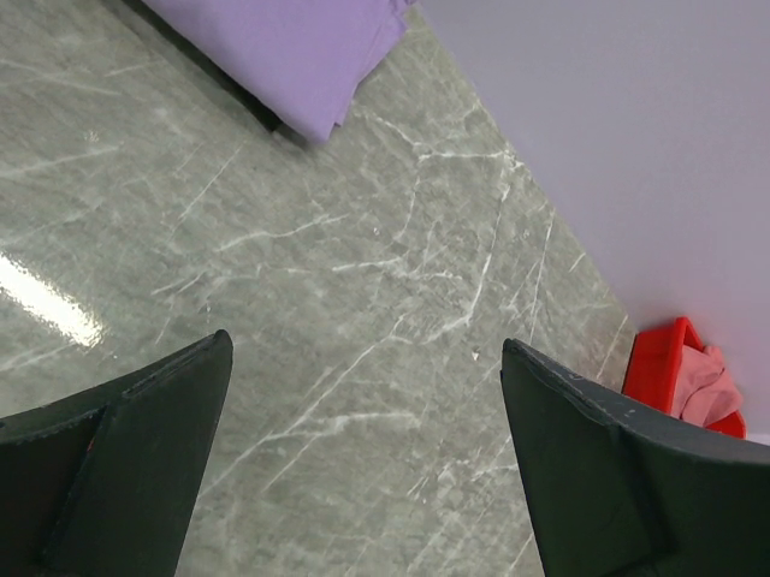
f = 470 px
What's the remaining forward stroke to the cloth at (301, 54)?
28.8 centimeters
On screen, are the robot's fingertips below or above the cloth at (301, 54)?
below
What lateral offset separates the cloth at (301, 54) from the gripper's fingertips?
left 6.1 centimeters
